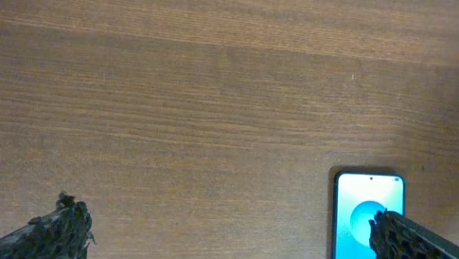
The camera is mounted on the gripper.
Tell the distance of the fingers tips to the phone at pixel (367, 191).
26.8 cm
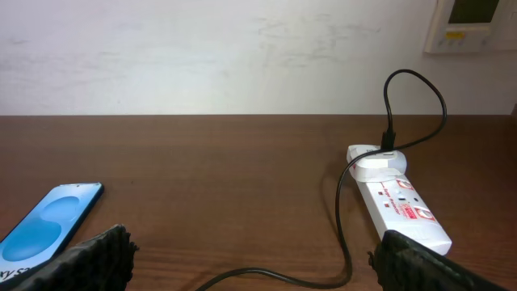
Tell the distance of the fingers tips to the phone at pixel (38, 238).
33.4 cm
